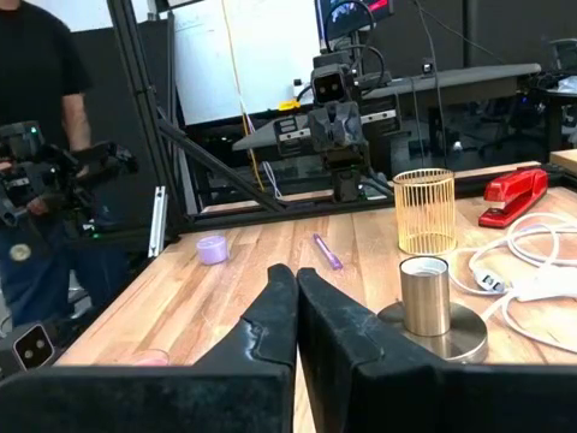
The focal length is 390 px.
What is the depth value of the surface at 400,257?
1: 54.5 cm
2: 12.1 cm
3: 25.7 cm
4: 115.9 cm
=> 1
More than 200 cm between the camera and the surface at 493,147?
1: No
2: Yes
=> 2
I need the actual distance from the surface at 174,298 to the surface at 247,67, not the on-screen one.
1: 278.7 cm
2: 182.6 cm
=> 1
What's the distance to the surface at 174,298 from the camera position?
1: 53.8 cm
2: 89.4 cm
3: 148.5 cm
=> 1
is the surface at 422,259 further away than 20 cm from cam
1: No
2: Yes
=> 2
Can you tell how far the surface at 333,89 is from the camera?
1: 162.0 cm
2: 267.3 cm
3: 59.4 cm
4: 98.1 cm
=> 3
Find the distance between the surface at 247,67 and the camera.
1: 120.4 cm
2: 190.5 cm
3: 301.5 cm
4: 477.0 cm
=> 3
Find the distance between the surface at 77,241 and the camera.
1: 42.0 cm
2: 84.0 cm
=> 2
